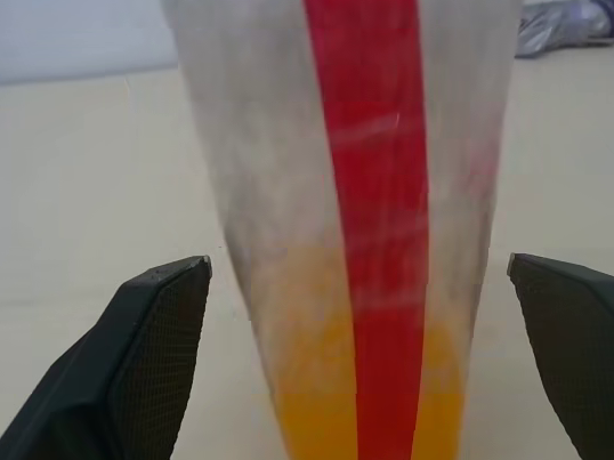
**So how far away from us is the spot at 581,444 in this picture? No need to be exact.**
3 in

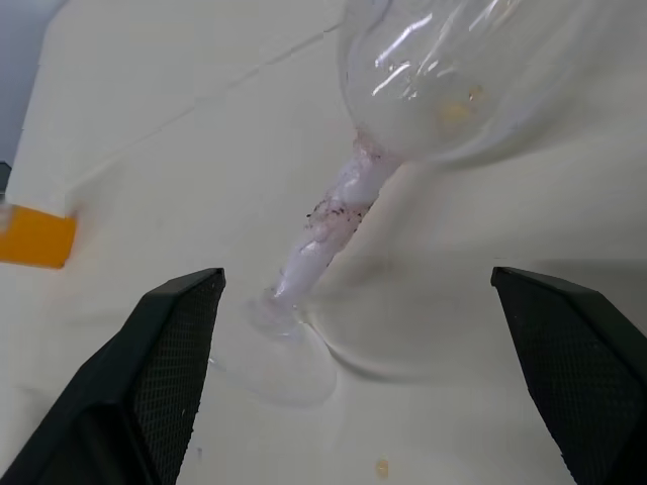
**So how far away from us is the spot at 298,266 in this picture?
(a) 14 in (b) 6 in (c) 4 in (d) 9 in**
b

